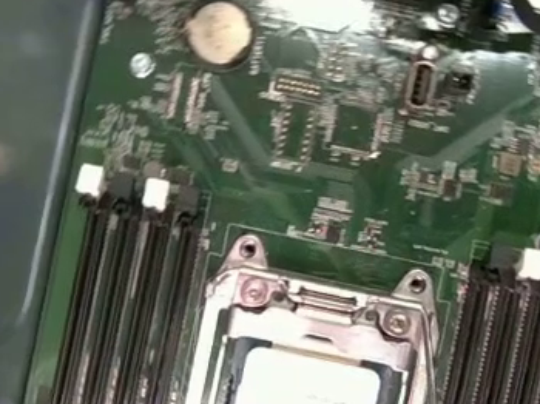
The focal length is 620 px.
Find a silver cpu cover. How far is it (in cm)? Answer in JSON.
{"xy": [295, 347], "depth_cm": 19.3}
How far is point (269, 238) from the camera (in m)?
0.200
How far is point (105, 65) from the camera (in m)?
0.201
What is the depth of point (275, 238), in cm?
20.0
